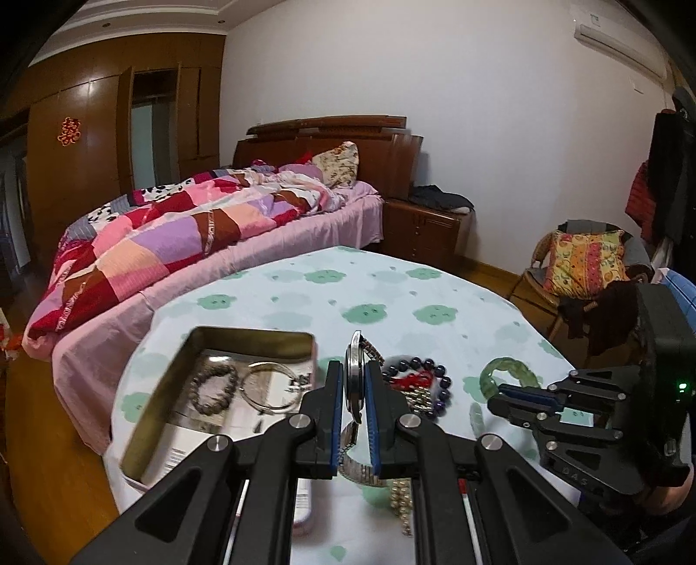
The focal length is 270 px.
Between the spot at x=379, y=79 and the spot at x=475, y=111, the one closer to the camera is the spot at x=475, y=111.
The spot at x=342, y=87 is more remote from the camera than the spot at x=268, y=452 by 166 cm.
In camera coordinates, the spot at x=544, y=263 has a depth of 108 cm.
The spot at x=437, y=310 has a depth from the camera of 39 cm.
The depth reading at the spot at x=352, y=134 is 175 cm.
